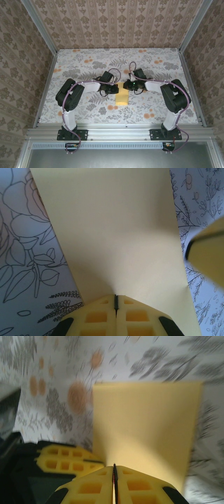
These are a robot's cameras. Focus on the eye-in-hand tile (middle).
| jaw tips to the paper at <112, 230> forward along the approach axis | 16 millimetres |
